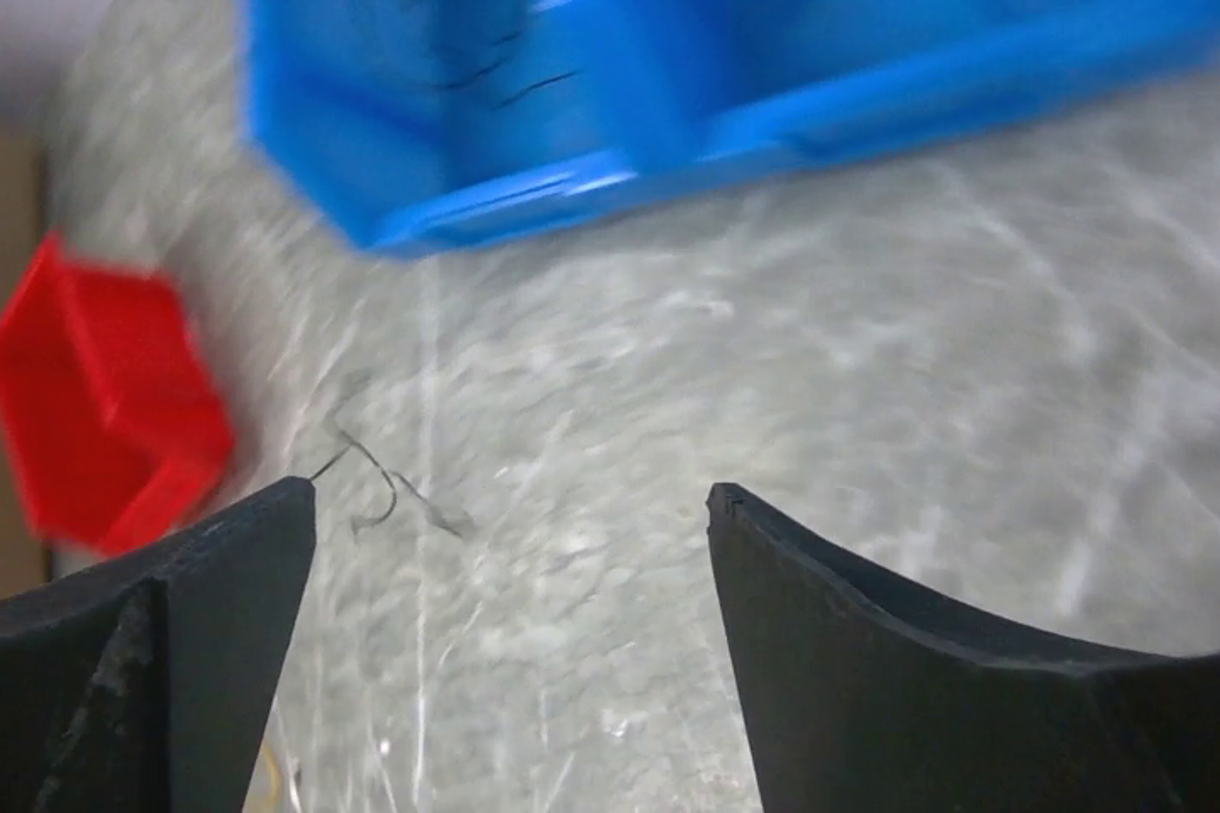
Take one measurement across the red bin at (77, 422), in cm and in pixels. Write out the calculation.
Real size ≈ 13.5 cm
Edge pixels: (0, 424), (197, 354)
Size in pixels = √((197 - 0)² + (424 - 354)²) = 209 px
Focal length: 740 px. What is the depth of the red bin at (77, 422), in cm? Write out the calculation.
Distance from the camera = focal length · real size / size in pixels = 740 · 13.5 / 209 = 47.8 cm
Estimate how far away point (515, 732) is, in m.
0.35
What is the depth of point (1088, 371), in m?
0.23
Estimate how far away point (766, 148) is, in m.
0.24
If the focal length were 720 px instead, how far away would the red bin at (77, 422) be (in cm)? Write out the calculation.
Distance from the camera = focal length · real size / size in pixels = 720 · 13.5 / 209 = 46.5 cm
